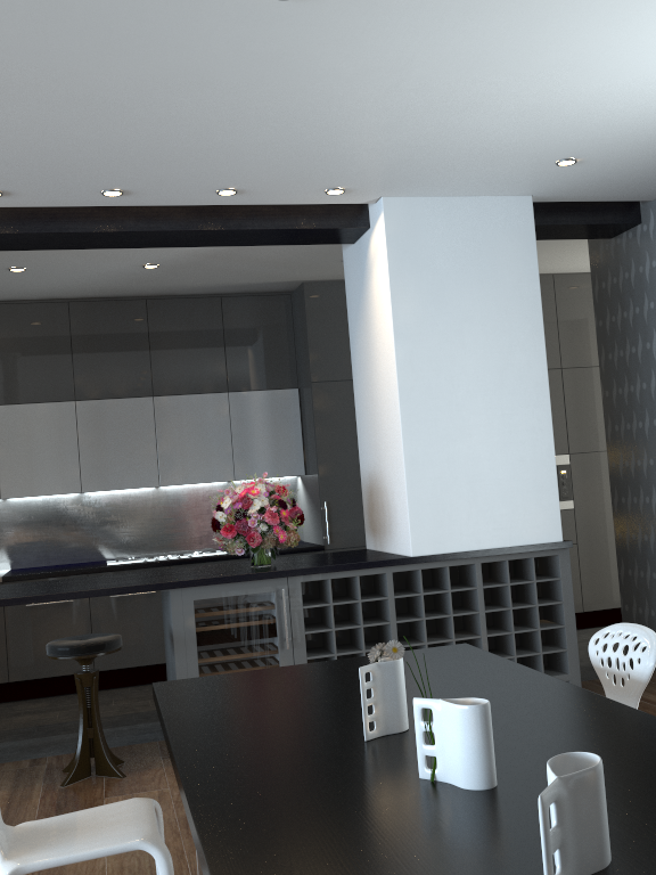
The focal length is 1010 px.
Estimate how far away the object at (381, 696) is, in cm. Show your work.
Edges: (380, 643), (386, 735)
True size ≈ 24.1 cm
Size in pixels = √((386 - 380)² + (735 - 643)²) = 92 px
Depth = focal length · true size / size in pixels = 1010 · 24.1 / 92 = 264.6 cm
